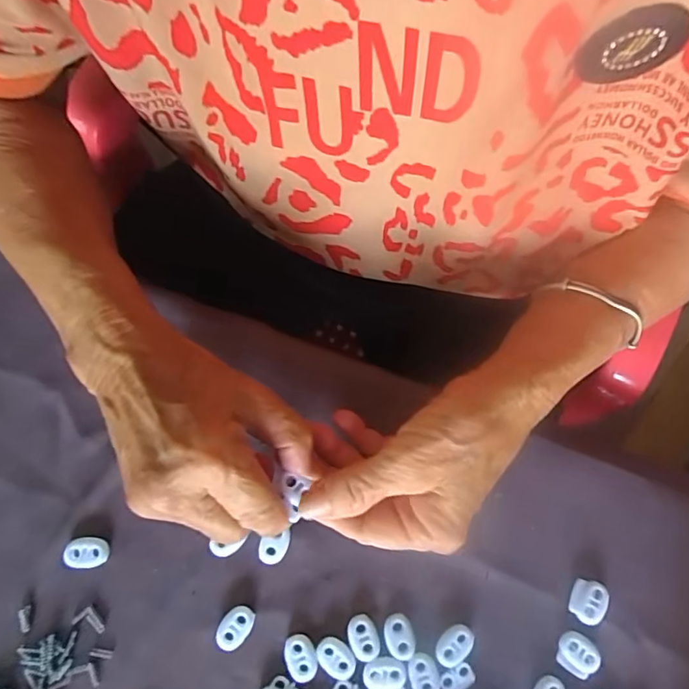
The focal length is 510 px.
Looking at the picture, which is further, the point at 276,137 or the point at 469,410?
the point at 276,137

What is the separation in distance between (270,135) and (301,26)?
6.4 centimetres

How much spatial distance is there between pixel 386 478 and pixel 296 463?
1.82 inches

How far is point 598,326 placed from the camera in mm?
248

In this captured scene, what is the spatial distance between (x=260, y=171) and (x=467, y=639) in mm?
275

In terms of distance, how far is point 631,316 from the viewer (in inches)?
10.04

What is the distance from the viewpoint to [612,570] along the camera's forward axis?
27.8 cm

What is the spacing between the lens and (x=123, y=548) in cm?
28.0

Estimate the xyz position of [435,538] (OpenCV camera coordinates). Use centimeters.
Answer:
(4.3, 9.1, 23.2)

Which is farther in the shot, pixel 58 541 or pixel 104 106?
pixel 104 106

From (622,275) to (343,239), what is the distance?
0.158 metres

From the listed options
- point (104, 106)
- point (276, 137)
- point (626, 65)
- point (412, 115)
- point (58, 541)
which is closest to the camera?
point (626, 65)

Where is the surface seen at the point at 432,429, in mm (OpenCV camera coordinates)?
(40, 39, 227)

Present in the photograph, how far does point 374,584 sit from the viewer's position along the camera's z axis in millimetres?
277

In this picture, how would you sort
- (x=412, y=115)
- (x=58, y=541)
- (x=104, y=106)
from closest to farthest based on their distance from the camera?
(x=412, y=115), (x=58, y=541), (x=104, y=106)

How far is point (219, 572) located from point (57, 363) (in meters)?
0.159

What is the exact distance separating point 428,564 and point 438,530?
6.3 cm

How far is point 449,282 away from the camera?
0.322 meters

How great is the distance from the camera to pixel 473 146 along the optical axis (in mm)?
229

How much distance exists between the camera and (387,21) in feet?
0.615

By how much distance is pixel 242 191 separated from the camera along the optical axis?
30.1 cm

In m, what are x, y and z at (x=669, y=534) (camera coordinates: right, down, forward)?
(0.187, 0.109, 0.282)

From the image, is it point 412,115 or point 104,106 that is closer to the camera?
point 412,115
